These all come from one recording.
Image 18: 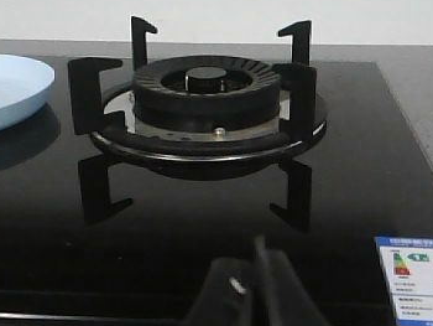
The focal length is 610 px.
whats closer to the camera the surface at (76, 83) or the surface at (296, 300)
the surface at (296, 300)
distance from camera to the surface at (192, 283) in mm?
roughly 267 millimeters
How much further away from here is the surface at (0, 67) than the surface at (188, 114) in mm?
roughly 135 millimeters
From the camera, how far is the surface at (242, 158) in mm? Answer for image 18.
roughly 377 millimeters
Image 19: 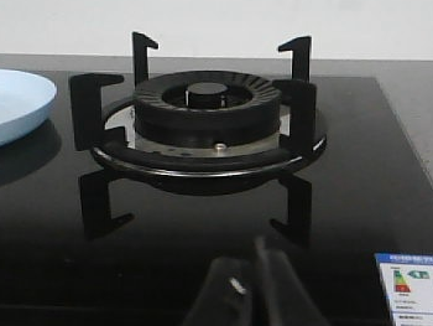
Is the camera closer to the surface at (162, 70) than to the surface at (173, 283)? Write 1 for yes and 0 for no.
0
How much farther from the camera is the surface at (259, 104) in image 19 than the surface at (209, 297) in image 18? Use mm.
316 millimeters
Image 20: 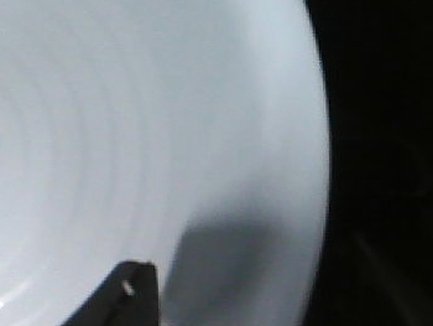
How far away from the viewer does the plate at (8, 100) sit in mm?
roughly 144 millimeters
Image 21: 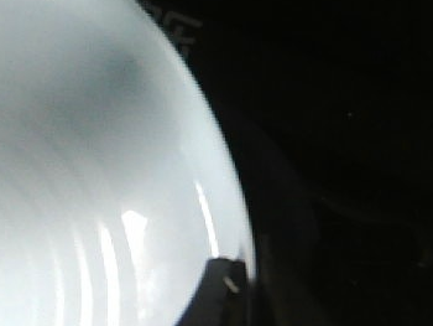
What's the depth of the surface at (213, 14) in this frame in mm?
roughly 197 millimeters
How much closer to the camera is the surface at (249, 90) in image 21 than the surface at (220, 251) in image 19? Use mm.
110 millimeters
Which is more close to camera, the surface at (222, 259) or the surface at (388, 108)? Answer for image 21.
the surface at (222, 259)
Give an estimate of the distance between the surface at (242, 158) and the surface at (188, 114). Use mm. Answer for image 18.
roughly 50 millimeters
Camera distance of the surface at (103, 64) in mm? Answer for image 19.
roughly 693 millimeters
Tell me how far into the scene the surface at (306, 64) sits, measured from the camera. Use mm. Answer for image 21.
roughly 188 millimeters
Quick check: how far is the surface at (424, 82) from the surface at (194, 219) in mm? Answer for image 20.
roughly 57 millimeters
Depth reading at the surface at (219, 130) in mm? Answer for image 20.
roughly 125 millimeters
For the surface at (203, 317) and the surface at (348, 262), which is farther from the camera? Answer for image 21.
the surface at (348, 262)
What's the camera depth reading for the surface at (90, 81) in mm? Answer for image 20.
roughly 139 millimeters
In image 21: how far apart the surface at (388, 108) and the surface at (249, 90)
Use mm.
roughly 43 millimeters
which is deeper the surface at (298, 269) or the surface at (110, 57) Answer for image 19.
the surface at (110, 57)
